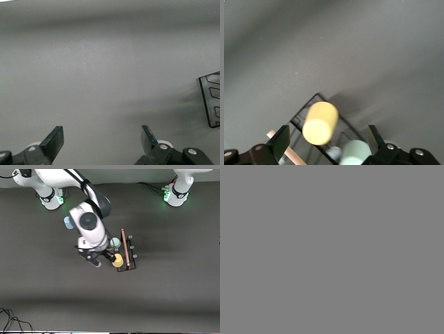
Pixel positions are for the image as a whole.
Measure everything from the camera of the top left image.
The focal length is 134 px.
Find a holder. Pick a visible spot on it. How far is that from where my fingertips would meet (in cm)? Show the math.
Where the fingertips would meet: pixel (102, 134), depth ≈ 16.4 cm
Holder: pixel (204, 103), depth ≈ 56.3 cm
Forward = object depth − fingertip depth = 56.3 − 16.4 = 39.9 cm
Right of the fingertips ≈ 41.0 cm
Down from the fingertips ≈ 2.0 cm
Total distance = √(forward² + right² + down²) = √(39.9² + 41.0² + 2.0²) = 57.2 cm
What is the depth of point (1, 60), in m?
0.57
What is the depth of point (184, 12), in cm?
53.7
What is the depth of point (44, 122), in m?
0.59
